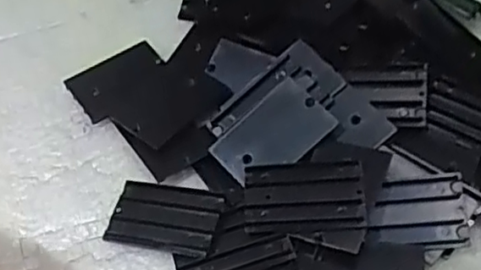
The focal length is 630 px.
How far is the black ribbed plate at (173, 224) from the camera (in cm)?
30.9
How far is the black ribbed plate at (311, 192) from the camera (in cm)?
29.6
